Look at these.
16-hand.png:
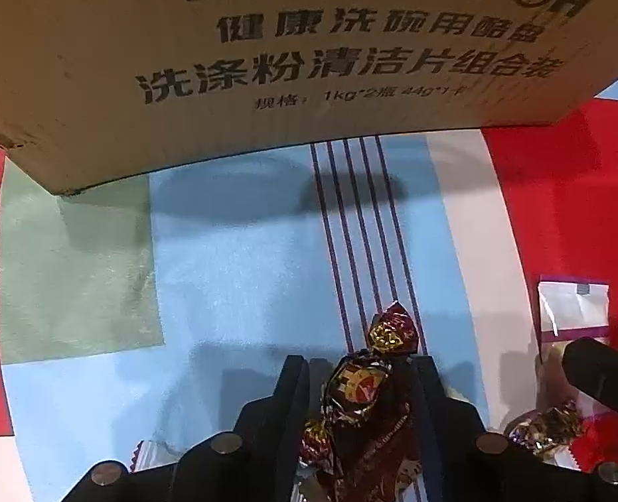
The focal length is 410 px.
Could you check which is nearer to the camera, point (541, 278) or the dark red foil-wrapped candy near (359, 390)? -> The dark red foil-wrapped candy near (359, 390)
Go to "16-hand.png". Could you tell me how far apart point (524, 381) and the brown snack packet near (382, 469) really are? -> 0.073 m
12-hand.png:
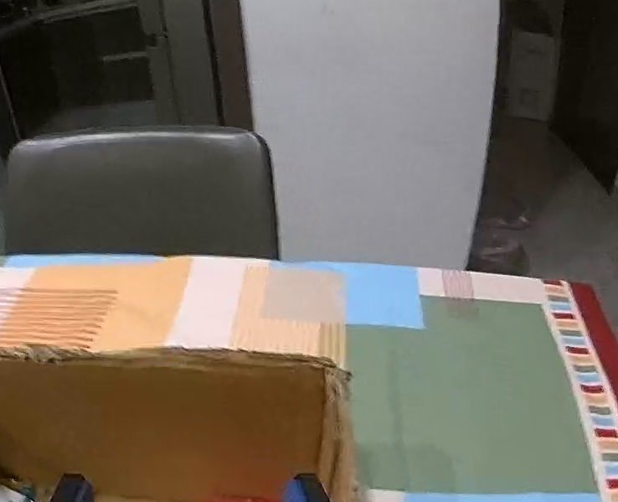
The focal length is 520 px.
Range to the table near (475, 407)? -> 0.394 m
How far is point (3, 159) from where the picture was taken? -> 1.455 m
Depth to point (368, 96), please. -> 1.219 m
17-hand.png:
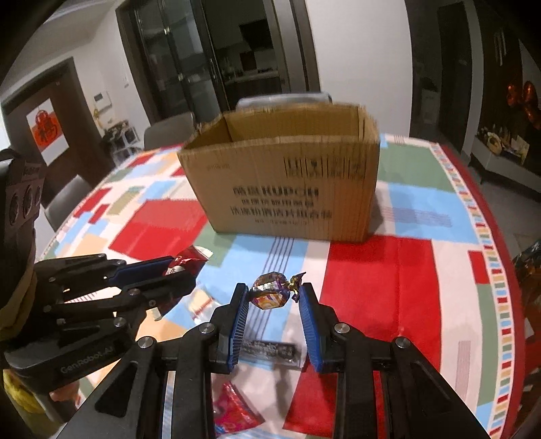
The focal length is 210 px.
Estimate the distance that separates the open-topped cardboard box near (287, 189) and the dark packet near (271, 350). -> 0.171 m
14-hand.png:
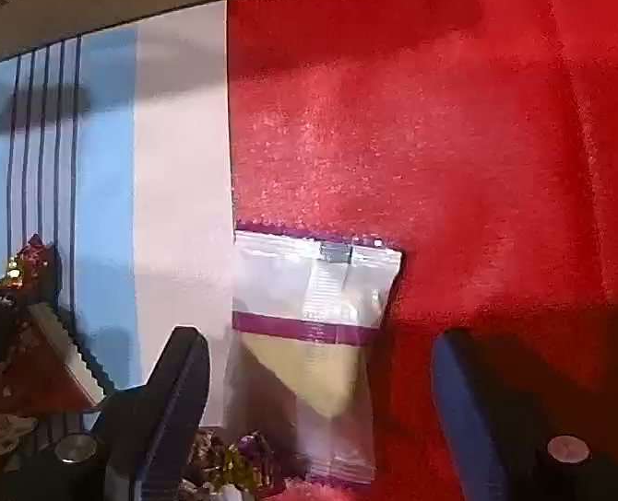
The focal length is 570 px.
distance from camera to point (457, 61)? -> 0.148 m
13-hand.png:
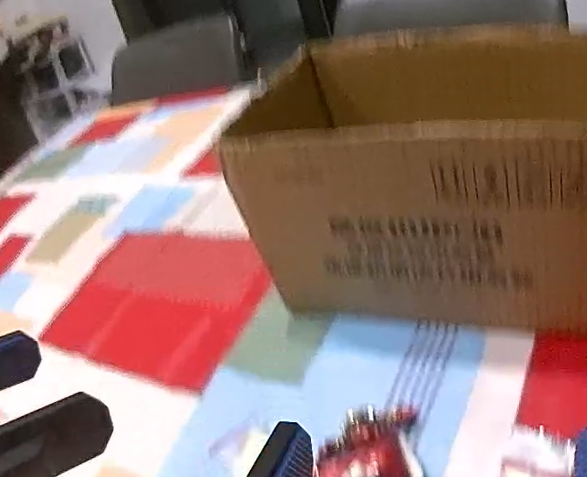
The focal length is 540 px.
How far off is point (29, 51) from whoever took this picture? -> 1.978 m
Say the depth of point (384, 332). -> 0.360 m
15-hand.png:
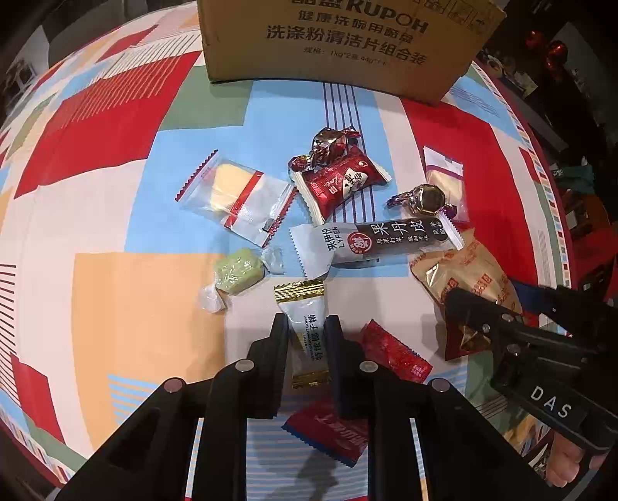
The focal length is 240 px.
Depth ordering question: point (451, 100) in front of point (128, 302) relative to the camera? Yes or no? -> No
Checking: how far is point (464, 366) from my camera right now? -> 0.136 m
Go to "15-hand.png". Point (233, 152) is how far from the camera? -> 0.145 m
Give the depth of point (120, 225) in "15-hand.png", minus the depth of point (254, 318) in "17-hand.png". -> -0.103 m
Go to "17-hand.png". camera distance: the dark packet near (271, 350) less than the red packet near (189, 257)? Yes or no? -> No
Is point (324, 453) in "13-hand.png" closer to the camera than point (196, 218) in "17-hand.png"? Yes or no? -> Yes
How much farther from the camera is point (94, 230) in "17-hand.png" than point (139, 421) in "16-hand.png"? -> 0.328 m
